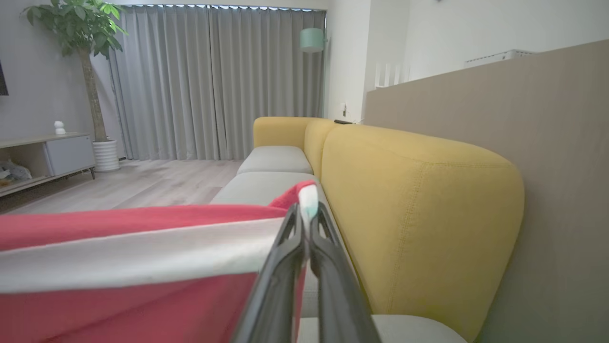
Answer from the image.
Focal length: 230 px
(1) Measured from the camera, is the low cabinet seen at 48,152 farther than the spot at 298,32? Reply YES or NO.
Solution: NO
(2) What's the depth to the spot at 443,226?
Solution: It's 48.8 centimetres away.
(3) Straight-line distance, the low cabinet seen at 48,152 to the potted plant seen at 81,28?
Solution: Estimated: 135.7 centimetres.
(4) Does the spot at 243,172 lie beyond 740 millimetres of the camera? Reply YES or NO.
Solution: YES
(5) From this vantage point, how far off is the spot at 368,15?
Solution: About 153.9 centimetres.
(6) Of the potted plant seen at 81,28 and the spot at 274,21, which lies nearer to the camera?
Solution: The potted plant seen at 81,28 is in front.
